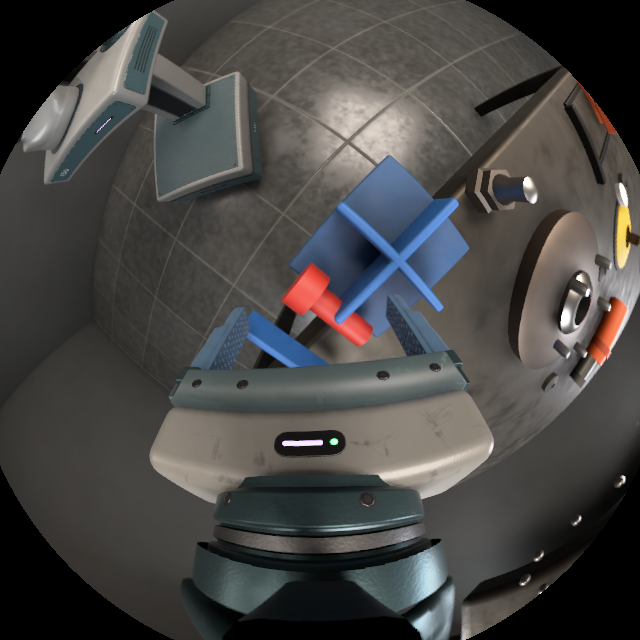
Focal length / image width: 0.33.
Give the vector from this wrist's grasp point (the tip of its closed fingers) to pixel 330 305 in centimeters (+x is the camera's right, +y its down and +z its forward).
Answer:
(1.2, -0.5, 1.1)

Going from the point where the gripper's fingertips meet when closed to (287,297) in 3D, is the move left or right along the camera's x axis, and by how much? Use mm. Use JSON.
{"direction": "left", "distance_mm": 22}

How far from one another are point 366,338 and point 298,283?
78mm

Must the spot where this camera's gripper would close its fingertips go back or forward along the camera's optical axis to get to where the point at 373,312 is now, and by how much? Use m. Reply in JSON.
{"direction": "forward", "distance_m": 0.042}

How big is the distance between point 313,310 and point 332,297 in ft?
0.064

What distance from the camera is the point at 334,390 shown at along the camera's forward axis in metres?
0.066

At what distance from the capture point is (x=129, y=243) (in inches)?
36.51

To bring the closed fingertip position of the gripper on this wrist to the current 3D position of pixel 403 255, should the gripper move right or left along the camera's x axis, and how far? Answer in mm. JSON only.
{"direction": "right", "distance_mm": 64}

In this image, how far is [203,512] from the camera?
99.2 centimetres

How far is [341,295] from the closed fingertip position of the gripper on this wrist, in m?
0.042

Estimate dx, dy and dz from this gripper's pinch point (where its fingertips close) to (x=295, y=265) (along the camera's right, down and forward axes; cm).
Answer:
(-1.9, -4.3, 2.5)

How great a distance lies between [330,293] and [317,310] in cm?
1.8

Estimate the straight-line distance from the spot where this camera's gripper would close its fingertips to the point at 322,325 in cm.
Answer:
7.3

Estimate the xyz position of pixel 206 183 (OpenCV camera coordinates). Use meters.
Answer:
(-0.433, -0.521, 0.610)

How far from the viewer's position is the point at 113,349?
52.40 inches

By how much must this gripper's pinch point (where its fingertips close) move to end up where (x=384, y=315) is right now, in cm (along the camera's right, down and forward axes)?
(6.8, 0.2, 4.3)

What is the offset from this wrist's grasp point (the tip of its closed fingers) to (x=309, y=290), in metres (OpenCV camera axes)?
(-0.005, -0.016, -0.004)

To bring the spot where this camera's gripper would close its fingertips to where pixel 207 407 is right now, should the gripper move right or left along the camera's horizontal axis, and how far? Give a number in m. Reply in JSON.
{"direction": "left", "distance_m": 0.037}

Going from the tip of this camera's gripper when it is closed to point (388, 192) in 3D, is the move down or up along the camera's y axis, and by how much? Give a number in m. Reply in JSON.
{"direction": "up", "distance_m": 0.102}

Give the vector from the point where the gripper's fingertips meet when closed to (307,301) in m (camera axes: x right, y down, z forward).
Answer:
(-0.007, -0.008, -0.001)
